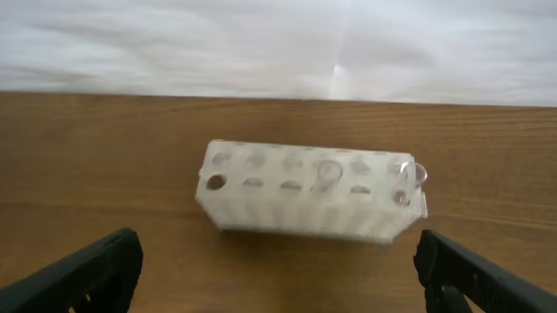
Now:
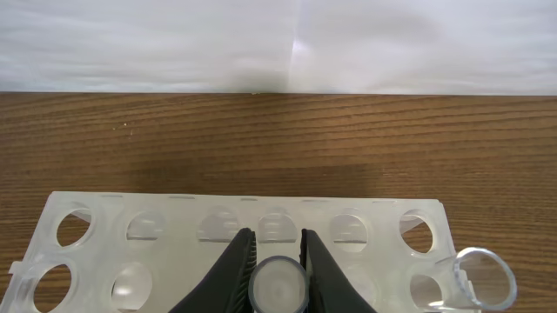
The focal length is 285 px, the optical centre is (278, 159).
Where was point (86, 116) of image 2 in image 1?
[194, 112]
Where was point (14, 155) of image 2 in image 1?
[153, 134]
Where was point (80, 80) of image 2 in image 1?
[191, 88]
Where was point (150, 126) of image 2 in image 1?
[235, 119]
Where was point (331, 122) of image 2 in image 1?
[357, 120]
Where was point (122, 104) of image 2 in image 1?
[216, 104]
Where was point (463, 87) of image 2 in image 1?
[455, 98]
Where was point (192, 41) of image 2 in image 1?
[269, 65]
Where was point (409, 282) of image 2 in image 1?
[391, 192]
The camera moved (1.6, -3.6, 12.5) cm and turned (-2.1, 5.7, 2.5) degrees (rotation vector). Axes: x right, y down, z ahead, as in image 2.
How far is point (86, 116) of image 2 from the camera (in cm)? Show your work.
Match in image 1: (194, 112)
Lens distortion: small
Without the rotation = (194, 112) rotated by (2.1, -5.7, -2.5) degrees = (159, 104)
Shift in x = 159 - 86 = 73 px
Pixels from centre = 159 - 278 = -119 px
Depth = (focal length × move right - pixels from centre × move ahead) / shift = (285 × 1.6 - (-119) × 12.5) / 73 = (456 - (-1487.5)) / 73 = 1943.5 / 73 = 26.6 cm
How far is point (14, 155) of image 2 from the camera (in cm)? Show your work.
Match in image 1: (153, 134)
Lens distortion: small
Without the rotation = (153, 134) rotated by (2.1, -5.7, -2.5) degrees = (116, 128)
Shift in x = 116 - 14 = 102 px
Pixels from centre = 116 - 278 = -162 px
Depth = (focal length × move right - pixels from centre × move ahead) / shift = (285 × 1.6 - (-162) × 12.5) / 102 = (456 - (-2025)) / 102 = 2481 / 102 = 24.3 cm
